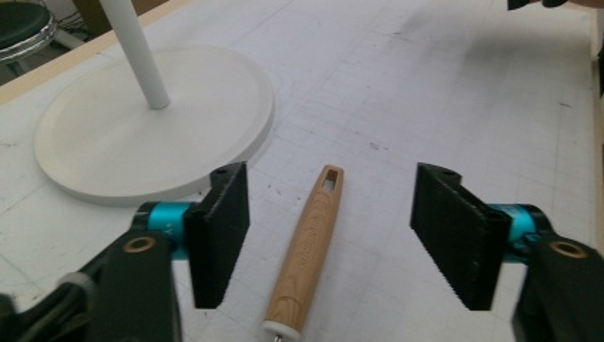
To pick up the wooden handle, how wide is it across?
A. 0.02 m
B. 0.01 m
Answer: A. 0.02 m
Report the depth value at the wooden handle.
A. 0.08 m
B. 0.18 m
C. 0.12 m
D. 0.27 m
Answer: B. 0.18 m
